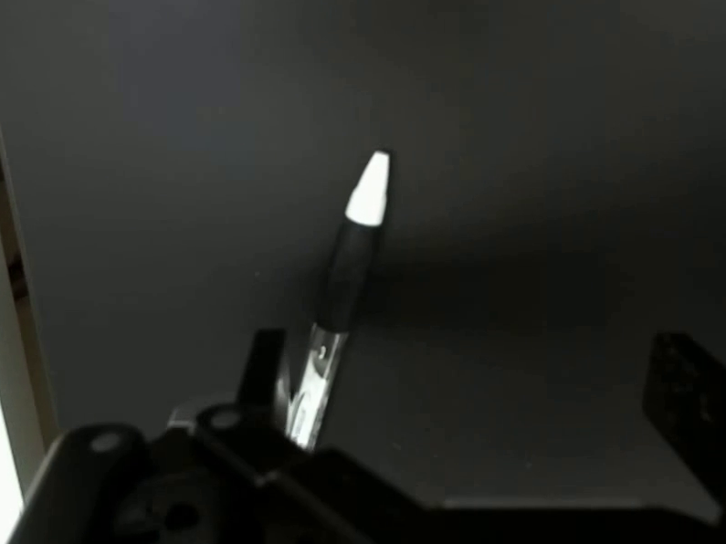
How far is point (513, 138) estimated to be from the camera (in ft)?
0.590

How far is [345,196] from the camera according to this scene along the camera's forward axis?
18.9 cm

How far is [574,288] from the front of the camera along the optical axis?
196 mm

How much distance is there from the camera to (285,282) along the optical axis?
201 mm

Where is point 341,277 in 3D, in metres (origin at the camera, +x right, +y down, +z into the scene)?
(-0.006, 0.001, 0.191)

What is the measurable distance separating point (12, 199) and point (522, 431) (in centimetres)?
17.3

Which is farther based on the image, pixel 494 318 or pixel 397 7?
pixel 494 318

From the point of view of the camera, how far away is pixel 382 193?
0.599 feet

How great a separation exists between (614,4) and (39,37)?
14.8 cm

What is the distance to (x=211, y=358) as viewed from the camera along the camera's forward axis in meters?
0.214

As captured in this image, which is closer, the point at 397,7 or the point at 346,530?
the point at 346,530

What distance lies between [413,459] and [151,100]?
5.48 inches

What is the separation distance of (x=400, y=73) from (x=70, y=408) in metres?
0.155

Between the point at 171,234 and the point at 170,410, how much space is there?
6.3cm

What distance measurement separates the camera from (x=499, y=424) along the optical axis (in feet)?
0.709

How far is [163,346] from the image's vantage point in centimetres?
21.3

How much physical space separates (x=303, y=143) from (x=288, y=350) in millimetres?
66

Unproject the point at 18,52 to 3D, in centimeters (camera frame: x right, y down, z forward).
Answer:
(-9.3, -5.9, 18.0)

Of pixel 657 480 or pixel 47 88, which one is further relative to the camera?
pixel 657 480

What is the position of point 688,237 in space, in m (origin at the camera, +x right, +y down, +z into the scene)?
(0.089, -0.009, 0.187)

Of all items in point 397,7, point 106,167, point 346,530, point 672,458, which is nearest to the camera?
point 346,530

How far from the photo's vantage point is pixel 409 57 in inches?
6.83

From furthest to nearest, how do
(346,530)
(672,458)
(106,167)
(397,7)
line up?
(672,458) > (106,167) > (397,7) > (346,530)
